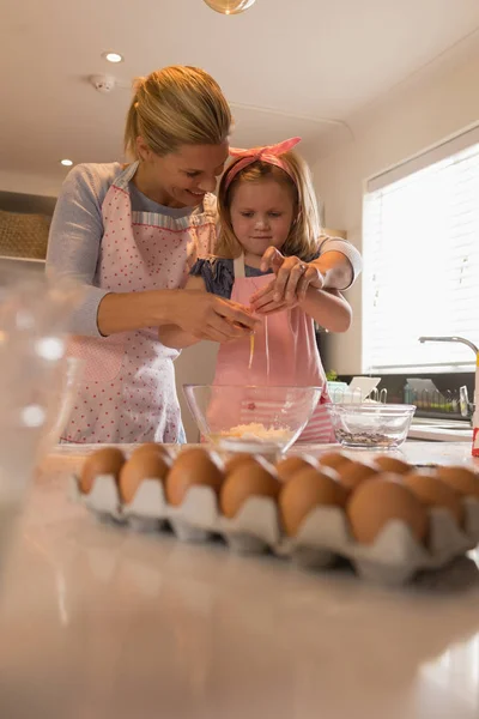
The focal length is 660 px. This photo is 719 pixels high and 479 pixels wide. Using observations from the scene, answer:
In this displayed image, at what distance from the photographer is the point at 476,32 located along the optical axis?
2586 mm

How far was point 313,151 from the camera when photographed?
3.86 m

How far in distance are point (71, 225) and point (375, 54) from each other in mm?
1966

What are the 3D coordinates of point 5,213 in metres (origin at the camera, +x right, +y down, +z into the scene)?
(-1.40, -0.87, 3.97)

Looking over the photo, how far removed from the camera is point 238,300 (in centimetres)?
152

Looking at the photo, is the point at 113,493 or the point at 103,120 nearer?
the point at 113,493

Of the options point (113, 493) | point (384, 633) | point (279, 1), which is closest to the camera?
point (384, 633)

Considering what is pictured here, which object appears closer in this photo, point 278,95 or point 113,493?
point 113,493

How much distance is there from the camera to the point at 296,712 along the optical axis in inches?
7.9

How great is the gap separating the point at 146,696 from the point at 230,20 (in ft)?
9.00

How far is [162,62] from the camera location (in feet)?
9.52

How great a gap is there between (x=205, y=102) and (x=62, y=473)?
0.84 meters

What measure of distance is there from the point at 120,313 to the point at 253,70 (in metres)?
2.15

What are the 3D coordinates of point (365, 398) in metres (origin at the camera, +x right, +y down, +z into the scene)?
(0.57, 0.17, 2.99)

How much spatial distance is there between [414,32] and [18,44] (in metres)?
1.62

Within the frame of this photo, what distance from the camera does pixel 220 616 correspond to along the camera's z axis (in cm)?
28

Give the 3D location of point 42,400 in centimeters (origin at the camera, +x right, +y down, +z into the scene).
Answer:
(-6, 1, 21)

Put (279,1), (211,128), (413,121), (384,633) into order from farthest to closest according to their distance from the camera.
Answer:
(413,121) > (279,1) > (211,128) > (384,633)

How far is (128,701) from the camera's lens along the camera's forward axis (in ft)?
0.67

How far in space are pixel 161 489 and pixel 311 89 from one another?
3.08 meters

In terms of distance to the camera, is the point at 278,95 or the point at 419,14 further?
the point at 278,95

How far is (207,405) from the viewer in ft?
2.47

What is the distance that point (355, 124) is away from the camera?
348 cm
